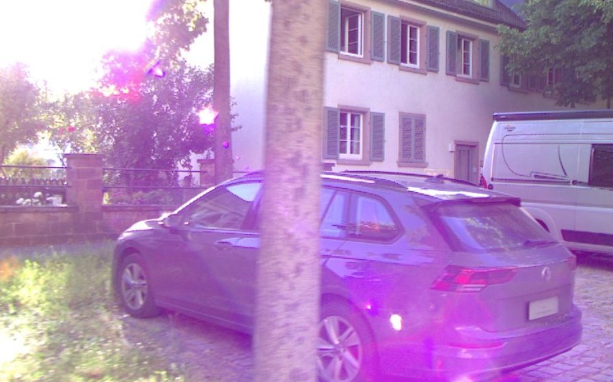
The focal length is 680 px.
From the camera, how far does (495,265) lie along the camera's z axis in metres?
4.17

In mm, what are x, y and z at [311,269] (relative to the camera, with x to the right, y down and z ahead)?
(28, 525, 4720)

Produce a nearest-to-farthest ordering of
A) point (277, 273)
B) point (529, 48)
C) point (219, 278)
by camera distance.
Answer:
1. point (277, 273)
2. point (219, 278)
3. point (529, 48)

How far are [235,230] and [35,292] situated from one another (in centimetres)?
232

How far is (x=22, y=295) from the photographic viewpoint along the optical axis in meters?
6.28

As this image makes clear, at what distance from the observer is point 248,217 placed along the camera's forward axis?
5.42m

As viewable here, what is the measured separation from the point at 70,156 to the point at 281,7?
33.9 ft

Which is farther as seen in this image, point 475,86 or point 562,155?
point 475,86

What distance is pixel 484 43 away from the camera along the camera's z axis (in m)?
23.3

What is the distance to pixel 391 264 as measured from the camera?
4293 mm

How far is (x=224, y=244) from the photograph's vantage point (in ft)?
17.8

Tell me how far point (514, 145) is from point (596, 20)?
7211 millimetres

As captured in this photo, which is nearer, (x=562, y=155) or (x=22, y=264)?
(x=22, y=264)

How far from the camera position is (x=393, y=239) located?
4.46 meters

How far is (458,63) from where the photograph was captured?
22.3 meters

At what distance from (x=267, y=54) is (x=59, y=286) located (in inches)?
453

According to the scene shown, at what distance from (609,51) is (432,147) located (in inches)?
223

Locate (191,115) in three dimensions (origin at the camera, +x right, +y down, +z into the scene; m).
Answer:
(-2.78, -1.74, 16.10)

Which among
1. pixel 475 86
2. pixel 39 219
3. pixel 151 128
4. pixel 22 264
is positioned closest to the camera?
pixel 22 264

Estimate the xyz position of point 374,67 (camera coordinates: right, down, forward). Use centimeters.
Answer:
(190, -339, 1952)

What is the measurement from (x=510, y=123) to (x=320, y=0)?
33.4ft

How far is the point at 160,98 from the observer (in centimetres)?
1675

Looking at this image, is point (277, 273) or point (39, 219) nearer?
point (277, 273)
